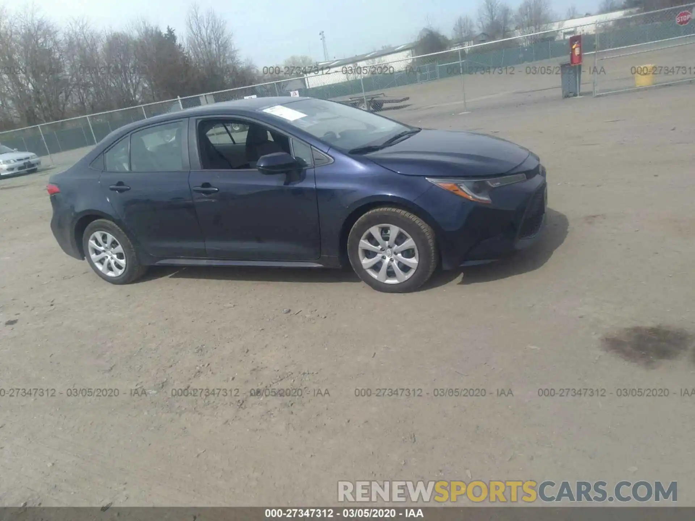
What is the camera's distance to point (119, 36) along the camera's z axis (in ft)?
171

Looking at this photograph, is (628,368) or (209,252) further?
(209,252)

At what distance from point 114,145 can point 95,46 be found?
52.4 m

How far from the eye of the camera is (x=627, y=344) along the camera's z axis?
3602mm

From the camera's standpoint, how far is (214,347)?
4.50 m

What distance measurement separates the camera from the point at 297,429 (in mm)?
3387

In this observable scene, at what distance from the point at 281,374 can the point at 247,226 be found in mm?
1660

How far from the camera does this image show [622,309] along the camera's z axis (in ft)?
13.1

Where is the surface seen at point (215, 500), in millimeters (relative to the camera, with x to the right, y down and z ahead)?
(-668, 1217, 2953)

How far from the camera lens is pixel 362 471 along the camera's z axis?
9.71ft

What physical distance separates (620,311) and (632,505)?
1.73 metres

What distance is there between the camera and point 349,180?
466 centimetres

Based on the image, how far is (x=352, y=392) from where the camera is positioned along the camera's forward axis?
364cm

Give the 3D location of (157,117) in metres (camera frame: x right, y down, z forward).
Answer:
(-1.86, -1.40, 5.69)

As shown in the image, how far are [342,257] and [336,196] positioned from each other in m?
0.56

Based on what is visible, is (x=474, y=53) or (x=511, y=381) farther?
(x=474, y=53)

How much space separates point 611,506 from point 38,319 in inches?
206

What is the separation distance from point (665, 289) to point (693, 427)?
61.4 inches

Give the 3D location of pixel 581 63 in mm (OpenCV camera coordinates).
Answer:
(6845, -5776, 17016)

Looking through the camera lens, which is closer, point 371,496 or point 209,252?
point 371,496

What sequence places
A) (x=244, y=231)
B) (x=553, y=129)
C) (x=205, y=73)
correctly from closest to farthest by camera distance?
1. (x=244, y=231)
2. (x=553, y=129)
3. (x=205, y=73)

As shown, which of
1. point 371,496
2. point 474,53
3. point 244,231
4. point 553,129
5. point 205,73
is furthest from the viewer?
point 205,73

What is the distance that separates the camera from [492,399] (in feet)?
10.9
